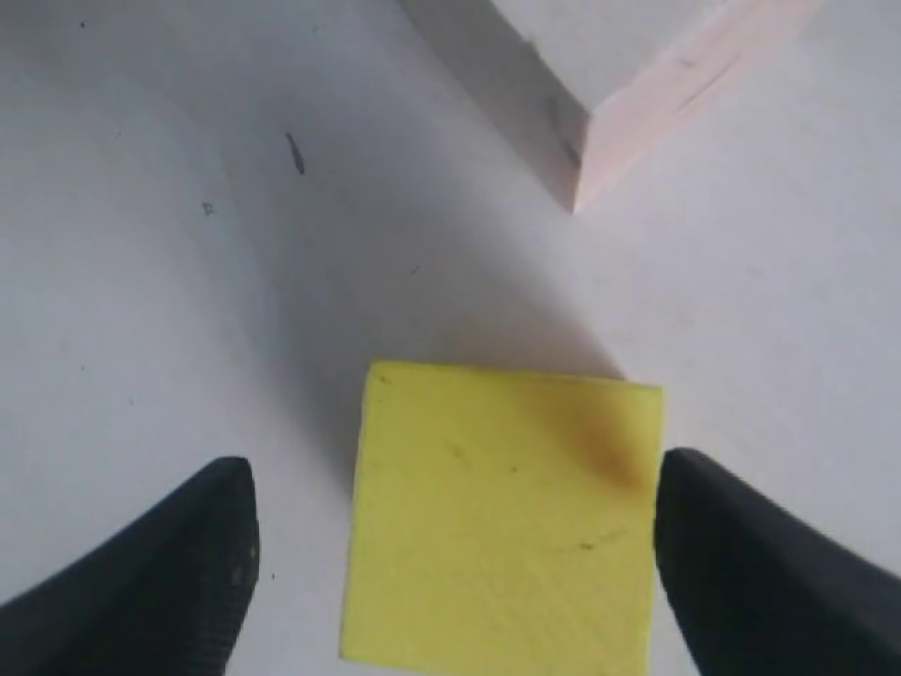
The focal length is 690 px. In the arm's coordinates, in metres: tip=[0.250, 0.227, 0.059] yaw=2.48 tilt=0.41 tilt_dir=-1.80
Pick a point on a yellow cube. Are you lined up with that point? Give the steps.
Yellow cube: pixel (501, 548)
Spot straight below the gripper: (469, 484)
Offset right in the image ≈ 0.007 m
Offset up in the image ≈ -0.012 m
Image right, in the arm's axes = (cos(yaw), sin(yaw)) = (cos(2.48), sin(2.48)) = (-0.789, 0.614)
Image up, in the arm's axes = (-sin(yaw), cos(yaw)) = (-0.614, -0.789)
Move = offset right × image right + offset up × image up = 0.007 × (-0.789, 0.614) + (-0.012) × (-0.614, -0.789) = (0.002, 0.014) m
Goal = tip + move = (0.250, 0.227) + (0.002, 0.014) = (0.252, 0.241) m
Length of the move = √(0.002² + 0.014²) = 0.014 m
Lined up (within 0.02 m)? 0.014 < 0.02, so yes
